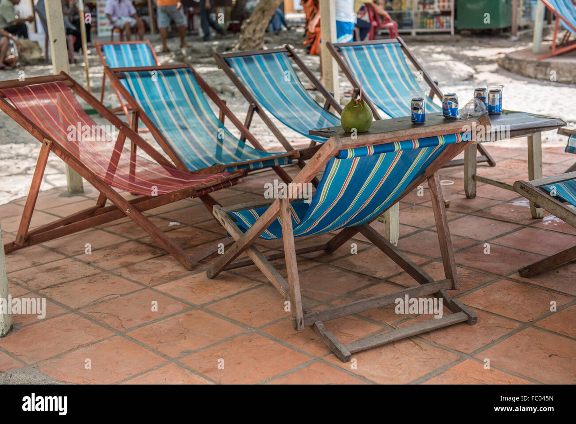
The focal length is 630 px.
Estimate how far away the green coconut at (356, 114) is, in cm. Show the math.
Opposite edges: (358, 99), (358, 133)
Actual size ≈ 12.2 cm
Size in the image = 133 - 99 = 34 px
Depth = focal length · actual size / size in the image = 630 · 12.2 / 34 = 226.1 cm
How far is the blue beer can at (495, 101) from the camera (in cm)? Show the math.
Opposite edges: (495, 88), (495, 113)
Actual size ≈ 14.2 cm
Size in the image = 113 - 88 = 25 px
Depth = focal length · actual size / size in the image = 630 · 14.2 / 25 = 357.8 cm
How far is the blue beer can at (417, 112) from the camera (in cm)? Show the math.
Opposite edges: (417, 97), (418, 123)
Actual size ≈ 10.6 cm
Size in the image = √((418 - 417)² + (123 - 97)²) = 26 px
Depth = focal length · actual size / size in the image = 630 · 10.6 / 26 = 256.8 cm
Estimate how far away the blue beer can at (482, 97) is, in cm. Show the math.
Opposite edges: (487, 88), (487, 108)
Actual size ≈ 10.9 cm
Size in the image = 108 - 88 = 20 px
Depth = focal length · actual size / size in the image = 630 · 10.9 / 20 = 343.4 cm
